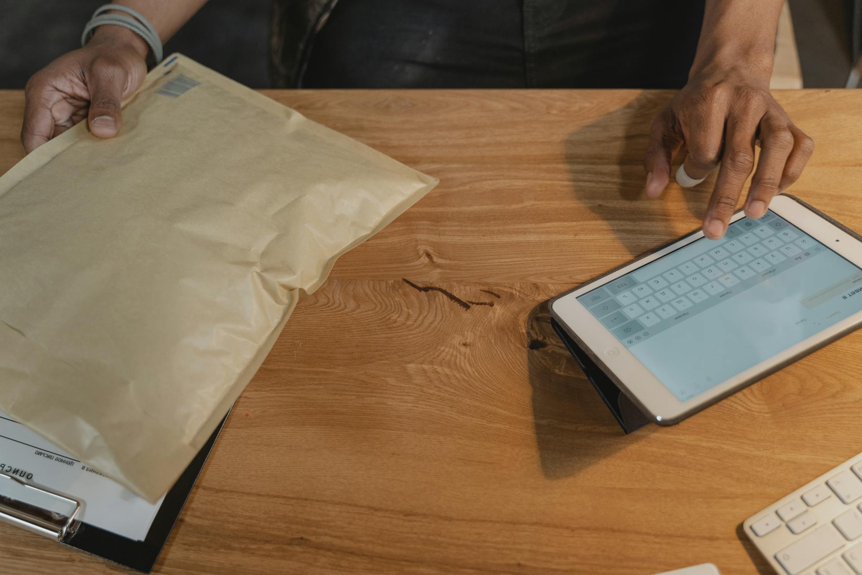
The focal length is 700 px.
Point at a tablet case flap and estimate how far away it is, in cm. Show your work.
Location: (604, 386)
Edge pixels: (551, 318), (639, 427)
Size in the image = sqrt((639 - 551)**2 + (427 - 318)**2) = 140 px
Physical size ~ 12.0 cm
Depth = focal length * physical size / size in the image = 700 * 12.0 / 140 = 60.0 cm
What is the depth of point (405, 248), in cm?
71.3
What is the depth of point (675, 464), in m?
0.58
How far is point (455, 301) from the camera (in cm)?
67.4
